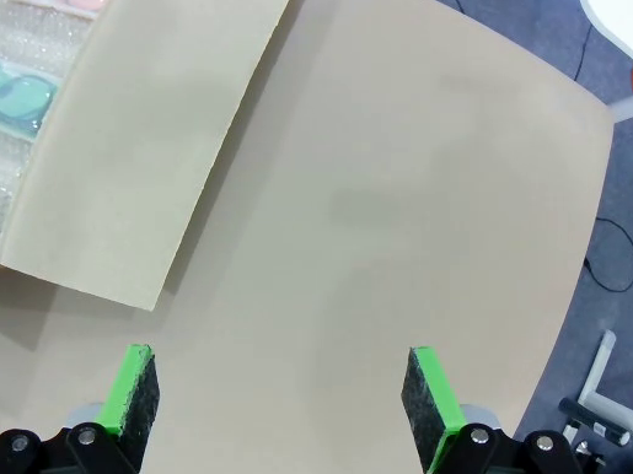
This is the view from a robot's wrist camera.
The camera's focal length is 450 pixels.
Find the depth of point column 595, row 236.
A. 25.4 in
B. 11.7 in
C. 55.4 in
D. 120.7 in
C

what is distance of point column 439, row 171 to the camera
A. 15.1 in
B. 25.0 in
A

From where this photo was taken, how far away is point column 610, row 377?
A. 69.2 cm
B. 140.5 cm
B

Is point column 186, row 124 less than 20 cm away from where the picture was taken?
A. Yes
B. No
B

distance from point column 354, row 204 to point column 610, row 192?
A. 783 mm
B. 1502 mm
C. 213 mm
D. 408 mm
B

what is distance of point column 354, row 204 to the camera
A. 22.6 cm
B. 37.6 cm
B

